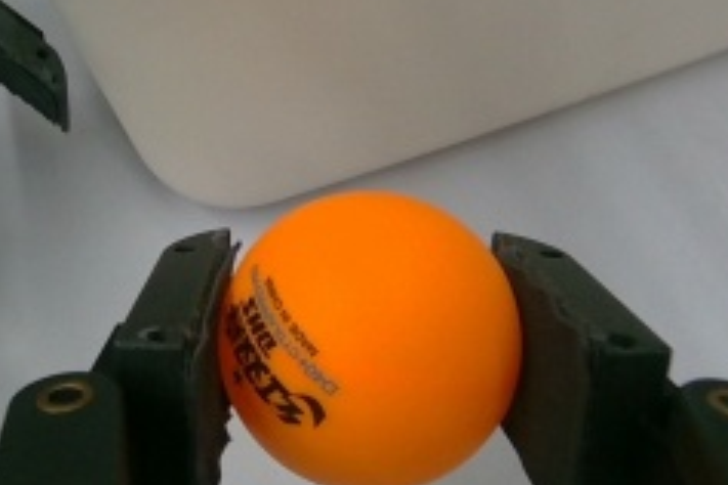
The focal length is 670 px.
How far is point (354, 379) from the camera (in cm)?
6.1
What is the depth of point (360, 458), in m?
0.064
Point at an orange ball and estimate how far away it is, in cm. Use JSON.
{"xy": [370, 329], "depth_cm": 6.2}
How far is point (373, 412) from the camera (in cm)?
6.2
